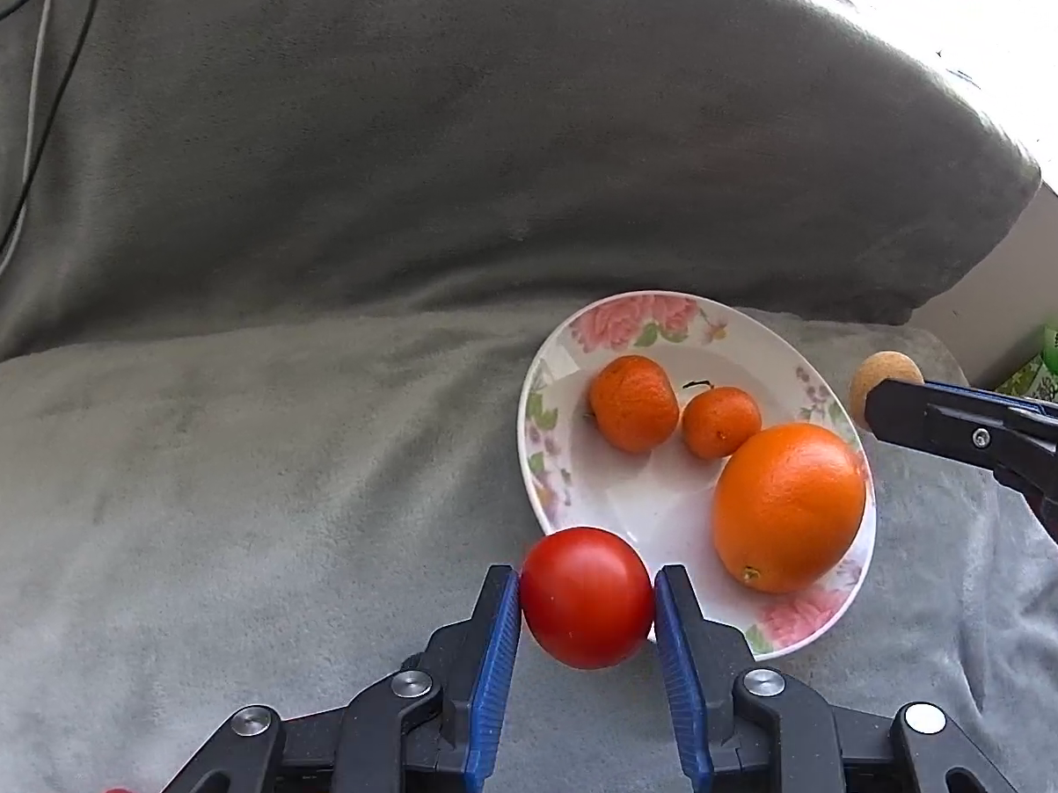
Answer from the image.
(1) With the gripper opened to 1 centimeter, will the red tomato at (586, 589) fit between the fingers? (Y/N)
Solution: N
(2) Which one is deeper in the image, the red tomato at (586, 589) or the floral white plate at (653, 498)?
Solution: Between the floral white plate at (653, 498) and the red tomato at (586, 589), the greater distance from the camera belongs to the floral white plate.
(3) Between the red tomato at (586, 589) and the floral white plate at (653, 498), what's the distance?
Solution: The distance separating the red tomato at (586, 589) and the floral white plate at (653, 498) is roughly 13.1 centimeters.
